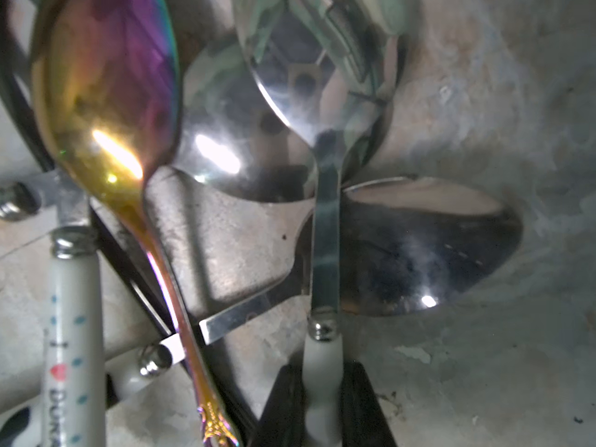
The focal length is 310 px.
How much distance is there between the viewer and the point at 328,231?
77 millimetres

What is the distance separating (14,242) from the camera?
8.8cm

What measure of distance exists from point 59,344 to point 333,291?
6.3cm

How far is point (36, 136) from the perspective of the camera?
3.09 inches

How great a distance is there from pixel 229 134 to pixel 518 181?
74 millimetres

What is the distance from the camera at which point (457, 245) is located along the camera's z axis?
7.9cm

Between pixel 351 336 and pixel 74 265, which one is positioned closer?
pixel 74 265

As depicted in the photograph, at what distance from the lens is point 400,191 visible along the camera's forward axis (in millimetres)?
77

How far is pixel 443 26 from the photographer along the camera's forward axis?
67mm

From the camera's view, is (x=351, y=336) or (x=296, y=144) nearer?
(x=296, y=144)

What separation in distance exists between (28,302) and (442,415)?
129mm

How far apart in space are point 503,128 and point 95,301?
107 mm

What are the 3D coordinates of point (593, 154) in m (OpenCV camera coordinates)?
(0.076, -0.017, 0.075)

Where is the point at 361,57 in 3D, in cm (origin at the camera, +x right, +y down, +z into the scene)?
(1.4, -3.5, 6.7)

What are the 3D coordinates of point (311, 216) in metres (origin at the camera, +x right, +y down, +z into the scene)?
(0.004, -0.002, 0.082)

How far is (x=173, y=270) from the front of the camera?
90 millimetres

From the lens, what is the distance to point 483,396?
0.099 metres

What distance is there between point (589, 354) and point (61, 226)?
152 millimetres

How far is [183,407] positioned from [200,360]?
0.94 inches

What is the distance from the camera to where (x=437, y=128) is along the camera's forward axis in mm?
74
